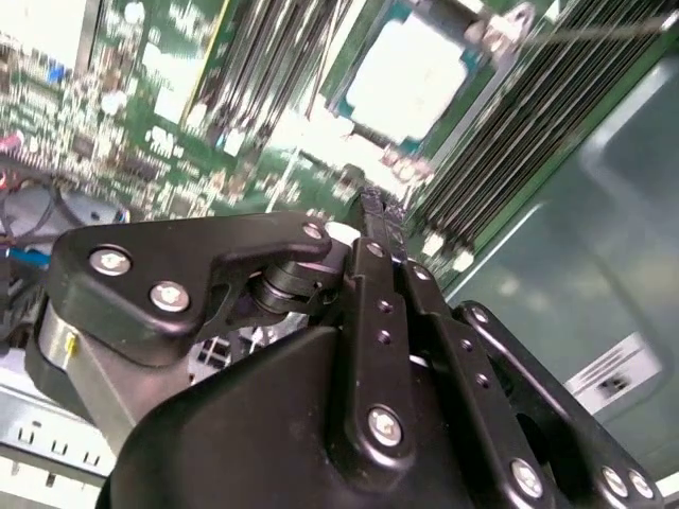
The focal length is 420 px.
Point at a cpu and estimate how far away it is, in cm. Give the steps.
Pixel: (408, 80)
Edges: (375, 129), (437, 33)
Span in the image = sqrt((437 - 375)^2 + (129 - 33)^2) = 114 px
Actual span: about 4.8 cm
Distance from the camera = focal length * actual span / span in the image = 420 * 4.8 / 114 = 17.7 cm
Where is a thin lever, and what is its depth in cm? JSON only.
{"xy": [606, 30], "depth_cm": 17.7}
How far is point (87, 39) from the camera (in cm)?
19.2
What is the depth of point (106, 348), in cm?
6.9
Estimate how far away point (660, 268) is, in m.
0.14
